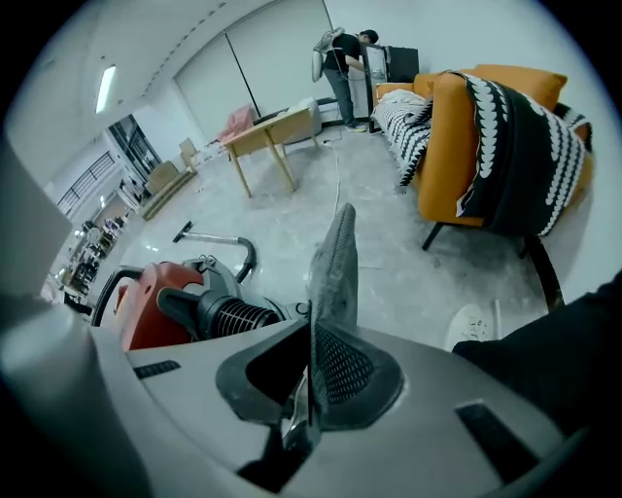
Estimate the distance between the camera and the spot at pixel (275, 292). 0.568 meters
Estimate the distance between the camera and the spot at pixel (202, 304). 0.125 meters
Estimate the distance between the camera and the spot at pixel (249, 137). 0.692 meters
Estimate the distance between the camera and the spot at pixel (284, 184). 1.093 meters
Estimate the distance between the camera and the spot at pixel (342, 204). 0.770 meters
